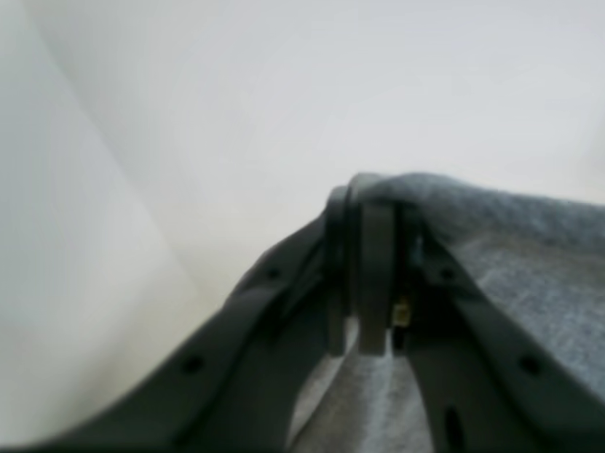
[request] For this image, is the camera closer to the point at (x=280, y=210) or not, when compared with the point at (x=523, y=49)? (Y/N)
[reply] N.
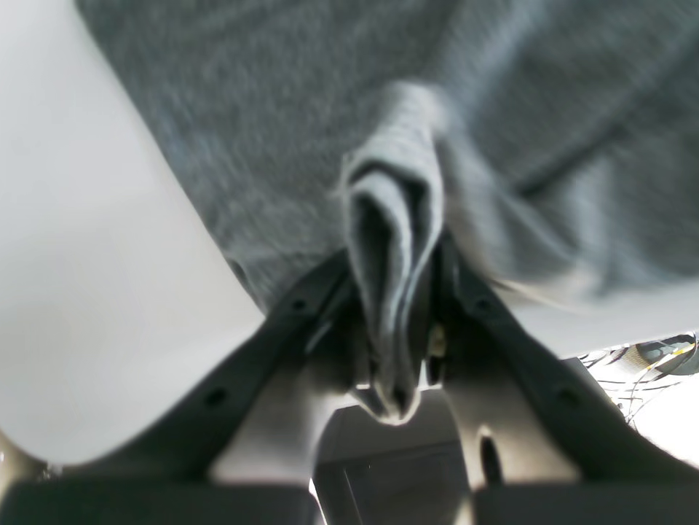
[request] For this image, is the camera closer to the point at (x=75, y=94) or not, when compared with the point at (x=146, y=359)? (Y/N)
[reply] Y.
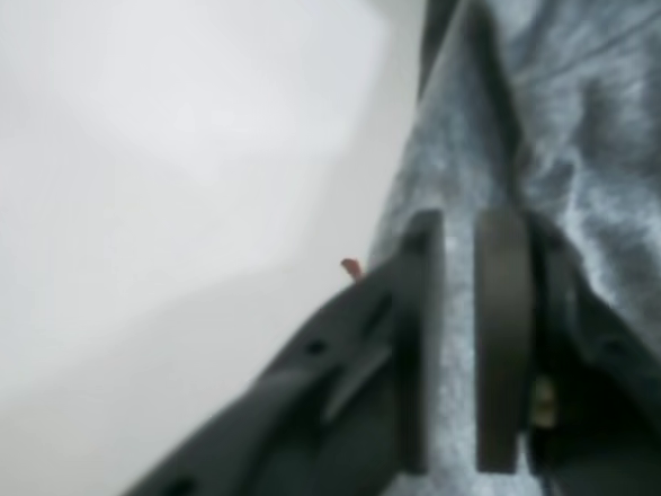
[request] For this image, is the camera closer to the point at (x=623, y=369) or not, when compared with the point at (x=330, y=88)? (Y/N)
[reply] Y.
